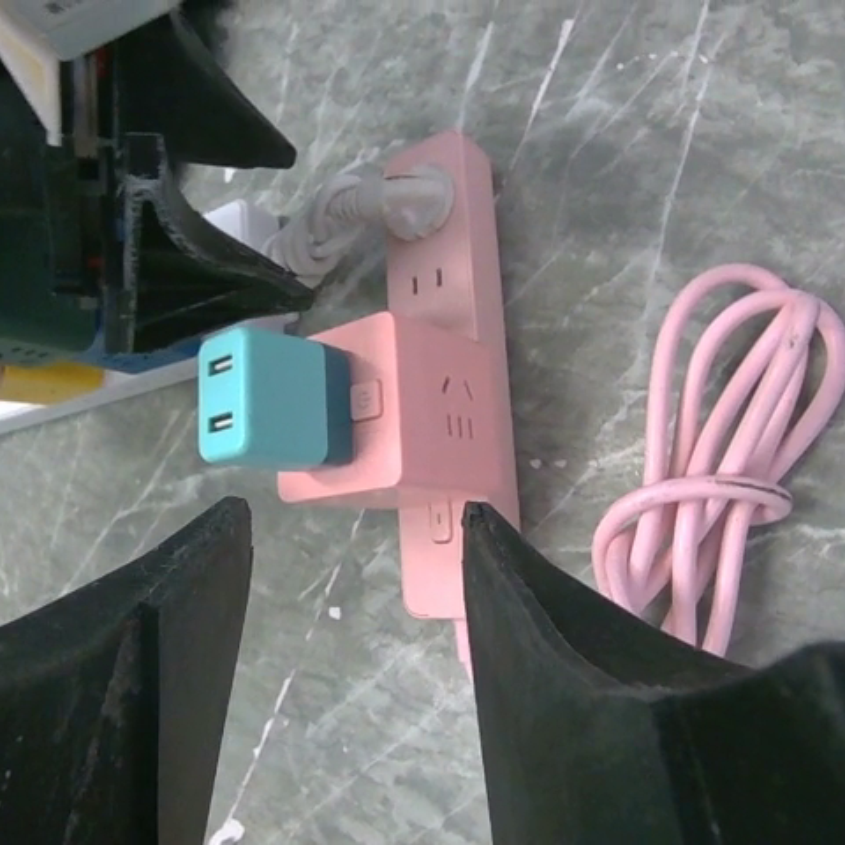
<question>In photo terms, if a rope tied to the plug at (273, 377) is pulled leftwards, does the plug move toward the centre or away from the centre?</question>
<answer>Away from the centre.</answer>
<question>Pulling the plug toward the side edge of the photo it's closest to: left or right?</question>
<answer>Left.</answer>
